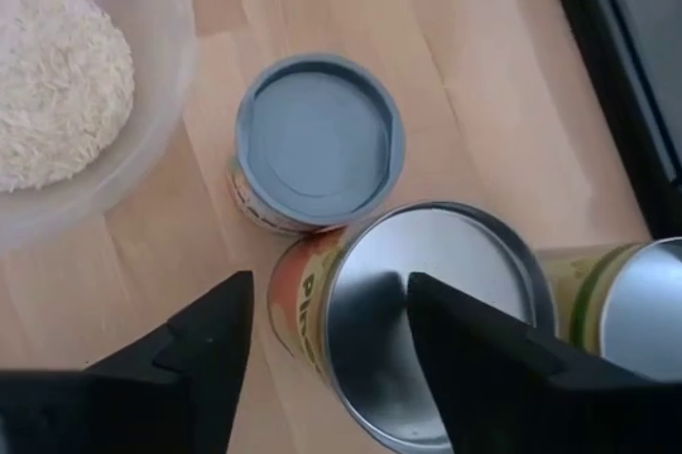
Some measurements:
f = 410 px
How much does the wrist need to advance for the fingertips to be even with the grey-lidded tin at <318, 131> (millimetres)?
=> 56 mm
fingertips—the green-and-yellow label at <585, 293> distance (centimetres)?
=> 8 cm
